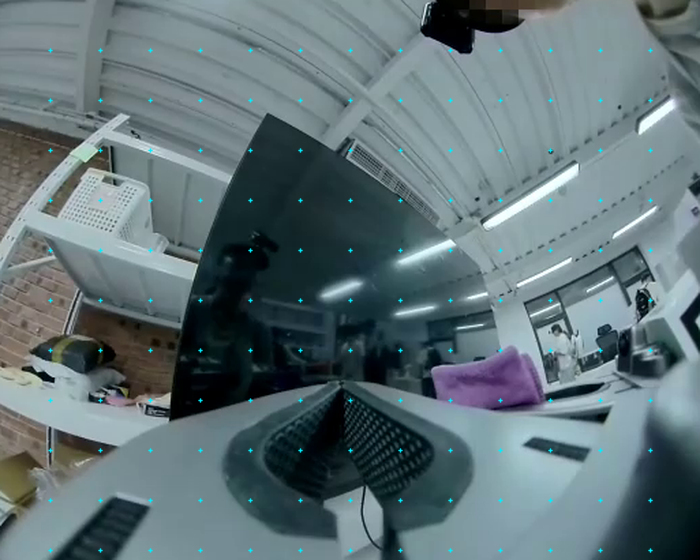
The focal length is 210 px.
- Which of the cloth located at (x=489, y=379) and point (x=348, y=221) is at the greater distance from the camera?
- Point (x=348, y=221)
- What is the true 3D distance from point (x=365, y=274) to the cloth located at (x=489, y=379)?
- 0.288 m
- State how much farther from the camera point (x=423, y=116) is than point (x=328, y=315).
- 1.059 m
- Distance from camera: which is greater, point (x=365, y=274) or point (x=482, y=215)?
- Point (x=482, y=215)
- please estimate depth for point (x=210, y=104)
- 1.048 m
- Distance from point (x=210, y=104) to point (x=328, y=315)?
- 1.855 m
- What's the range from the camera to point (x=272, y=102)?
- 1.161 m
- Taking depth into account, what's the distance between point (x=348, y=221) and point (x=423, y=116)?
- 1.639 m
